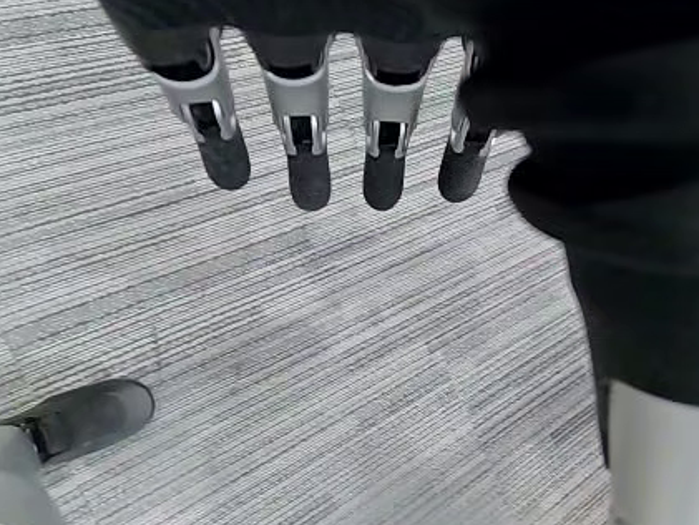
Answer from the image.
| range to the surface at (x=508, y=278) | 73.8 cm. |
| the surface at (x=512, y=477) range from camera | 66.8 cm. |
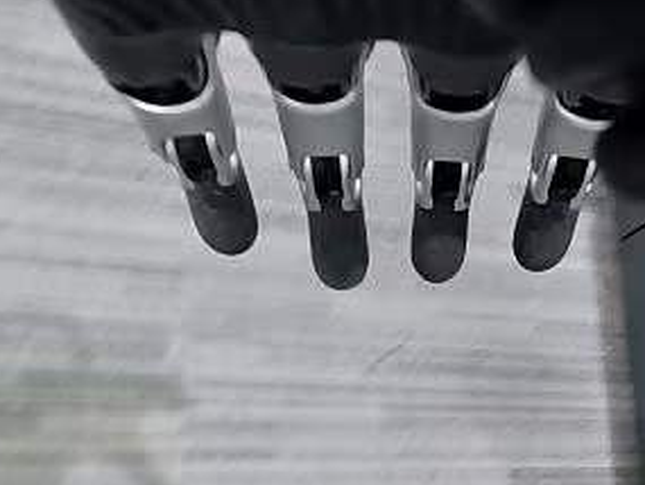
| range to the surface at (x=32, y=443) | 49.2 cm. |
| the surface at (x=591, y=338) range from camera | 61.8 cm. |
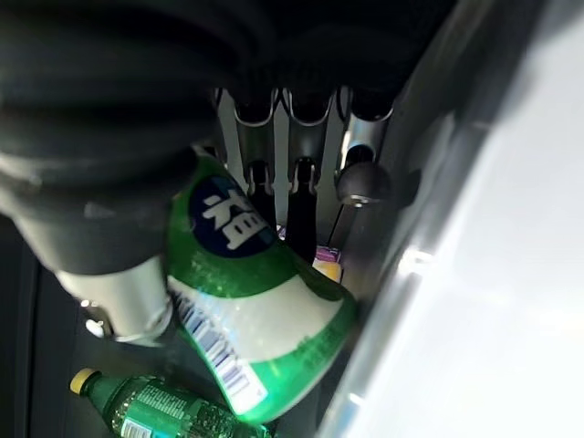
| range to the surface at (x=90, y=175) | 5.2 cm. |
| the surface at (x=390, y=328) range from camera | 8.9 cm. |
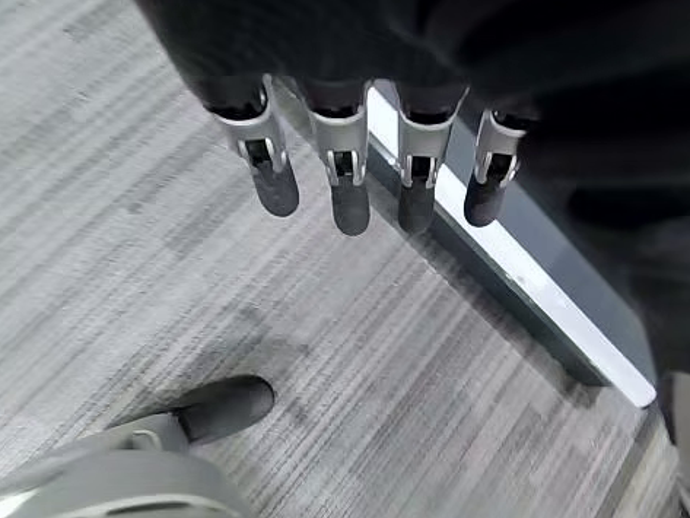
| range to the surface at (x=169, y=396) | 51.8 cm. |
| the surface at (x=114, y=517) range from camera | 22.2 cm. |
